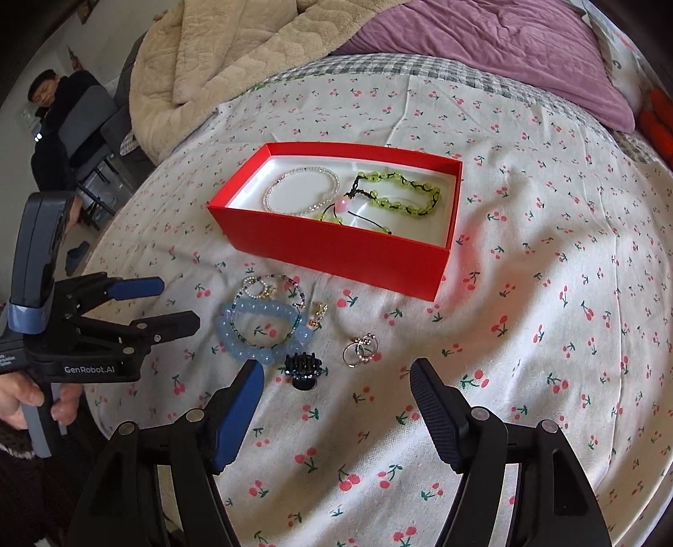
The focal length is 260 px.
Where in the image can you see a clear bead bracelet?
(308, 169)

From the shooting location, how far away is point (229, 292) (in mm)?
205

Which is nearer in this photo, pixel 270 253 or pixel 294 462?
pixel 294 462

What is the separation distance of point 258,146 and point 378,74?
0.732ft

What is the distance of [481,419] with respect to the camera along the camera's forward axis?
0.068 m

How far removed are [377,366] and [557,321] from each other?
141mm

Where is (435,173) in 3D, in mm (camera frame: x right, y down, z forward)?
(74, -92, 170)

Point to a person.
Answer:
(54, 109)

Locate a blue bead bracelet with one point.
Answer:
(269,309)

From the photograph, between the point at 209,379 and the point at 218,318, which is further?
the point at 218,318

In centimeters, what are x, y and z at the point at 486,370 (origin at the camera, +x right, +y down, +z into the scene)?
(8.3, 4.2, 12.3)

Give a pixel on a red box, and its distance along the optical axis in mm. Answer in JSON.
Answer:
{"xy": [337, 248], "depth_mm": 160}

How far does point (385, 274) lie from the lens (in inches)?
6.43

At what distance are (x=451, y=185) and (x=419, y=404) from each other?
5.89 inches

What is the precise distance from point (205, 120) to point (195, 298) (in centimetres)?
49.8

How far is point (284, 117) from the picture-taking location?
31.3 cm

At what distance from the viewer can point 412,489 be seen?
11.4 centimetres

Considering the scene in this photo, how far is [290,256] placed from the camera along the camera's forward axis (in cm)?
19.5

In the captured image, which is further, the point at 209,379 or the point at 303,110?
the point at 303,110

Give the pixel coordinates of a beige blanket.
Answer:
(236, 55)

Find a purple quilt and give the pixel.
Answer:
(484, 51)

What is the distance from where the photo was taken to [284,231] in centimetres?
16.7

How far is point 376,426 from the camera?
0.430ft
